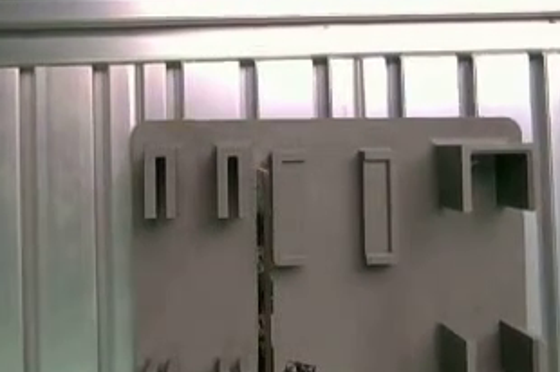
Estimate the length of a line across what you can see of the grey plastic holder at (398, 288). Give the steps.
Physical span ≈ 20.5 cm
Edge pixels: (135, 301), (524, 298)
Span in pixels = √((524 − 135)² + (301 − 298)²) = 389 px
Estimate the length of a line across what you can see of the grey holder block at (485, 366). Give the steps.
Physical span ≈ 4.9 cm
Edge pixels: (441, 370), (542, 363)
Span in pixels = √((542 − 441)² + (370 − 363)²) = 101 px
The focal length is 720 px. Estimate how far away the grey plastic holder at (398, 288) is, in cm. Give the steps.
Distance = focal length × physical span ÷ span in pixels = 720 × 20.5 ÷ 389 = 37.9 cm
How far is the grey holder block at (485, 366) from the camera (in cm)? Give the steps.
Distance = focal length × physical span ÷ span in pixels = 720 × 4.9 ÷ 101 = 34.9 cm
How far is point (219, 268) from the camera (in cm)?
37.6
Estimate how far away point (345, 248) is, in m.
0.38
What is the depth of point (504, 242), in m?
0.38
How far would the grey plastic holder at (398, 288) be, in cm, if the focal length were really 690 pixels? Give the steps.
Distance = focal length × physical span ÷ span in pixels = 690 × 20.5 ÷ 389 = 36.4 cm
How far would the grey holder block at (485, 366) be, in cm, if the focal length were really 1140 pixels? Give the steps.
Distance = focal length × physical span ÷ span in pixels = 1140 × 4.9 ÷ 101 = 55.3 cm
